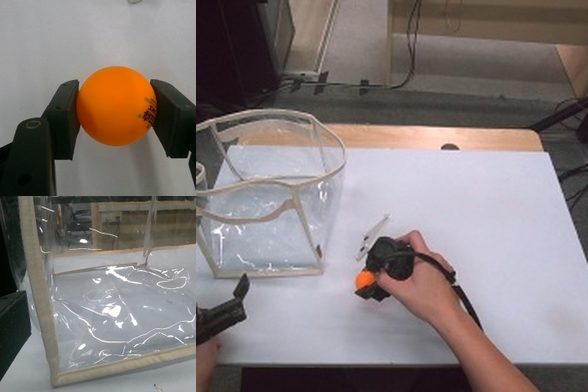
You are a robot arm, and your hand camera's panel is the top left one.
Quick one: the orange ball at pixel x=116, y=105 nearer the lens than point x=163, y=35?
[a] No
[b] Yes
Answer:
b
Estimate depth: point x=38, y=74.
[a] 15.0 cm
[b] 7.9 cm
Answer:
a
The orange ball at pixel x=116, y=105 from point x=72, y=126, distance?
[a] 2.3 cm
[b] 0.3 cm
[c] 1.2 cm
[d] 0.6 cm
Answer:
a
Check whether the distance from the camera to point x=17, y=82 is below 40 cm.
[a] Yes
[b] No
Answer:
a
